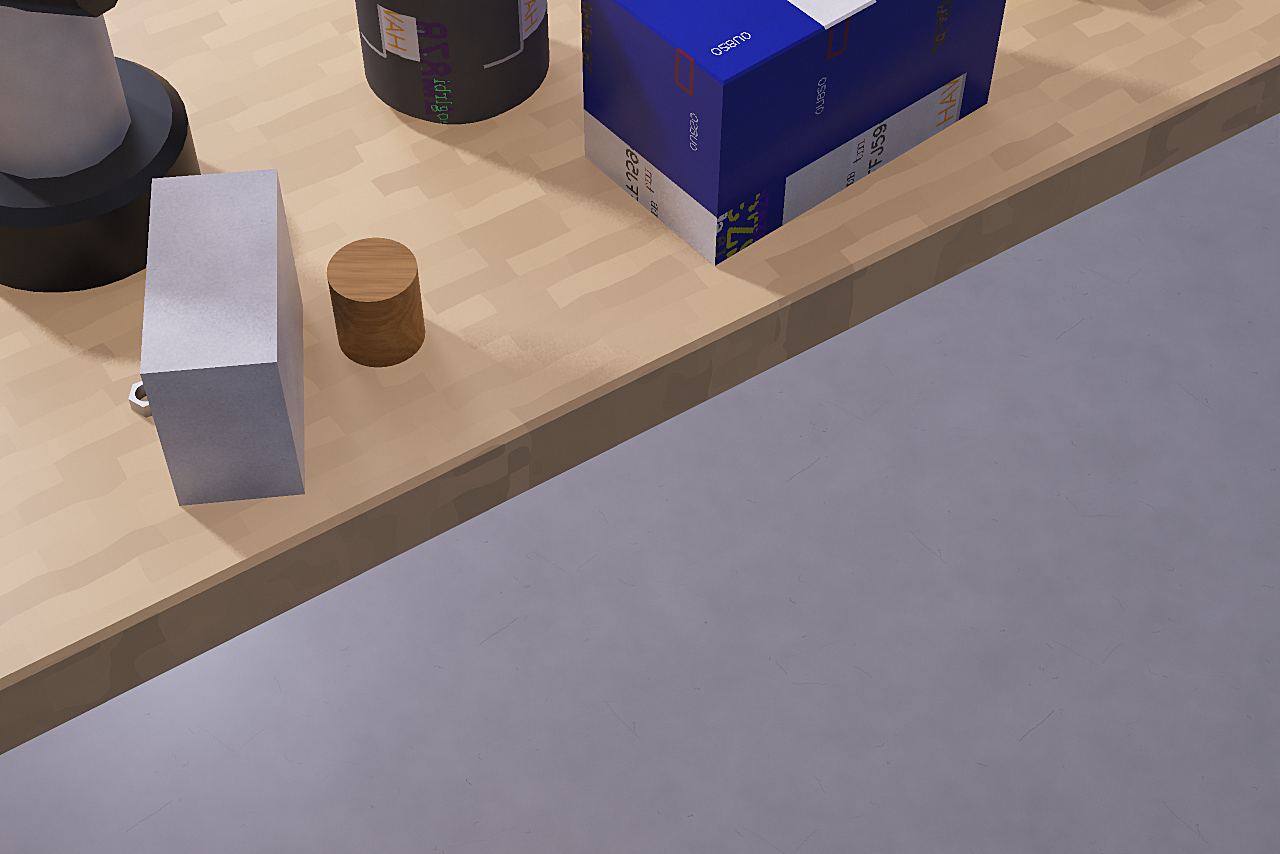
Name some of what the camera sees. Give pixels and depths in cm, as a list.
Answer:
- cylinder (376, 302): 53.9 cm

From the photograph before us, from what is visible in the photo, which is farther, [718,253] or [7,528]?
[718,253]

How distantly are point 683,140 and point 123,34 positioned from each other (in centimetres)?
22.0

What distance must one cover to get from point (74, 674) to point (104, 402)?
87mm

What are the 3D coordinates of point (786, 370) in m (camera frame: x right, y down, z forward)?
(0.124, -0.048, 1.617)

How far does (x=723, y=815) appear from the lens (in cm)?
134.6

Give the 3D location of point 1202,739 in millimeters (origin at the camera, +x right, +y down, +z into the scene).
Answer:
(409, 227, 1387)

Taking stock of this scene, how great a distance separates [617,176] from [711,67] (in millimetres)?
79

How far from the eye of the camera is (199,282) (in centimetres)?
50.6

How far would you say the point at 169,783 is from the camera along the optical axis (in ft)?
4.465

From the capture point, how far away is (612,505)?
152.3 cm

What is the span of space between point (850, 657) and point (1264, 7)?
2.716 feet

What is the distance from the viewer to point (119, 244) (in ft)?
1.863

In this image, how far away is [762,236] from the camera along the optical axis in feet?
1.949

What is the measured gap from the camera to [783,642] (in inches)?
56.68

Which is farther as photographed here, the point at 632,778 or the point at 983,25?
the point at 632,778

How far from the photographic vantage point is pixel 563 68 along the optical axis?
648 millimetres

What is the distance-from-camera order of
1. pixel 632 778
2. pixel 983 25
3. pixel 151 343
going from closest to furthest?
1. pixel 151 343
2. pixel 983 25
3. pixel 632 778
